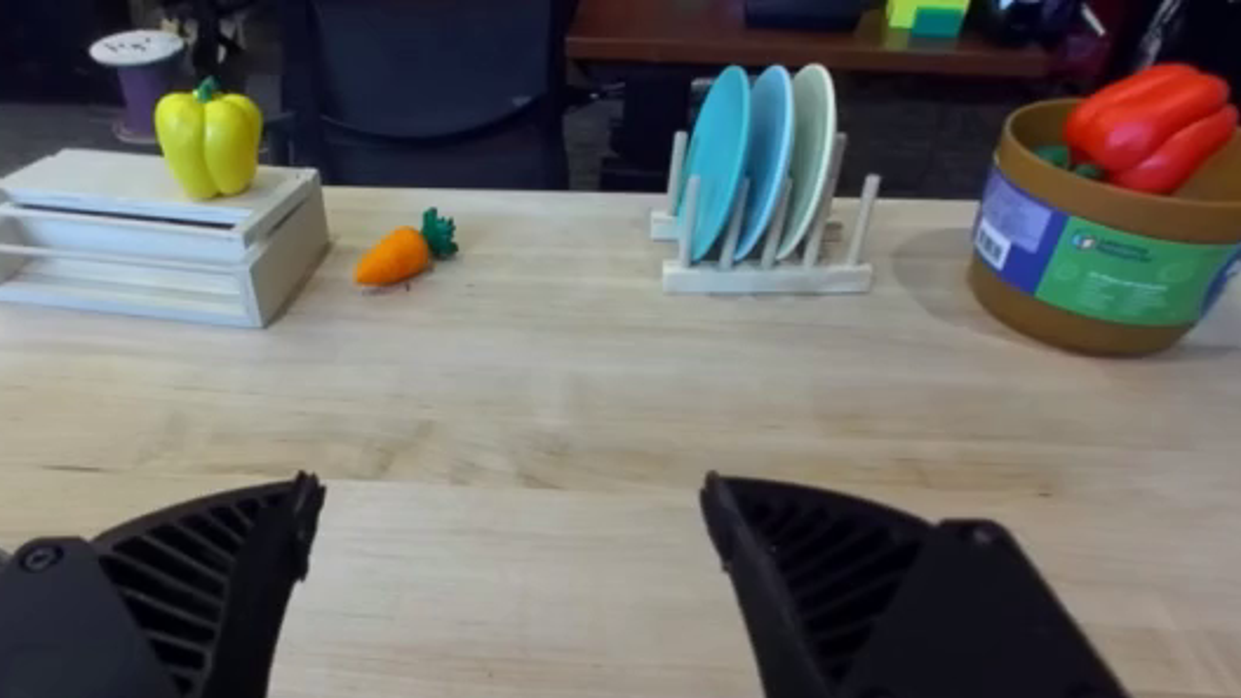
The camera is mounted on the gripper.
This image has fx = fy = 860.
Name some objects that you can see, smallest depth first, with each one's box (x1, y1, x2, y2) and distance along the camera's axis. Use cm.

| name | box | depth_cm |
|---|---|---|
| red bell pepper | [1065, 63, 1239, 195] | 44.7 |
| white plate | [778, 63, 837, 259] | 47.1 |
| blue plate | [736, 66, 794, 261] | 47.4 |
| yellow bell pepper | [155, 78, 263, 200] | 48.9 |
| blue plate | [675, 66, 750, 261] | 48.9 |
| wooden dish rack | [651, 132, 879, 294] | 52.6 |
| orange toy carrot | [355, 207, 458, 287] | 53.3 |
| black office chair | [277, 0, 576, 190] | 134.3 |

